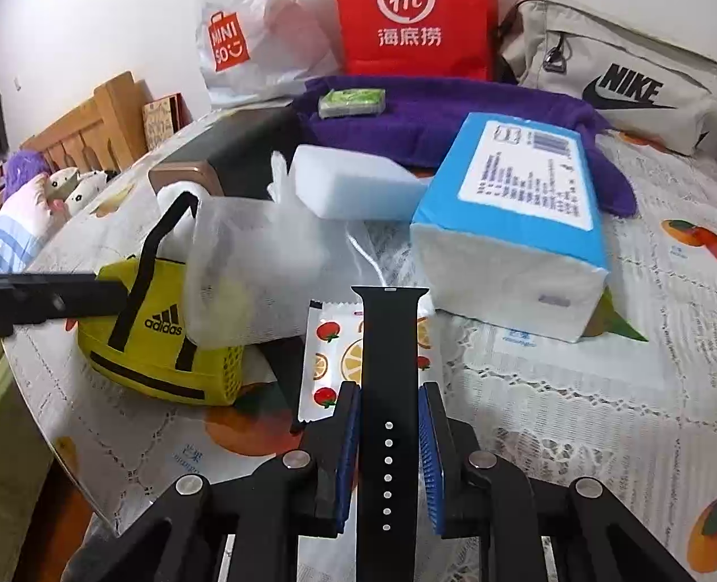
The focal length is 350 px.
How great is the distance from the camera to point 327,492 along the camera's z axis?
0.070m

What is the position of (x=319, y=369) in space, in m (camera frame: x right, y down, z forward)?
(-0.019, 0.037, 0.163)

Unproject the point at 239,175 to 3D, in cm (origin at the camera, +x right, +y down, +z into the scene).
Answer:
(-9.1, -8.8, 24.5)

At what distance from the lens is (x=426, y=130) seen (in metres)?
0.262

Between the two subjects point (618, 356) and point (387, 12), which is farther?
point (387, 12)

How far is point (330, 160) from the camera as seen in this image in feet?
0.670

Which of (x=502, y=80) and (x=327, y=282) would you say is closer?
(x=327, y=282)

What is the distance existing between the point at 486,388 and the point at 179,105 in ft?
3.313

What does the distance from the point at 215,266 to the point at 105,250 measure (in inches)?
8.32

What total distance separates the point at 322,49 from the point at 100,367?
1.787 ft

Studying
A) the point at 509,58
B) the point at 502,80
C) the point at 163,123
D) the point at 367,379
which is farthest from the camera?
the point at 163,123

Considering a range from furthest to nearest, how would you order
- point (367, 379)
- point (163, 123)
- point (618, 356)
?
point (163, 123) > point (618, 356) > point (367, 379)

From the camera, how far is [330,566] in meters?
0.104

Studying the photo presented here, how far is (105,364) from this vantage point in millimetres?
150

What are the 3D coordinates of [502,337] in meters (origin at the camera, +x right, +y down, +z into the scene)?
(0.072, 0.023, 0.163)

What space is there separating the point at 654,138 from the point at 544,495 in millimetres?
519

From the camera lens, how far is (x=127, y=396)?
164mm

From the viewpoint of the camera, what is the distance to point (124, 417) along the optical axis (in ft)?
0.510

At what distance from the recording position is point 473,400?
145 millimetres

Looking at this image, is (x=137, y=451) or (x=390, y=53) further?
(x=390, y=53)

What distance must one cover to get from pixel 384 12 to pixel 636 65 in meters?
0.362

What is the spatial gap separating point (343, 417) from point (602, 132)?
0.473 m

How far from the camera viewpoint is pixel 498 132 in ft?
0.656
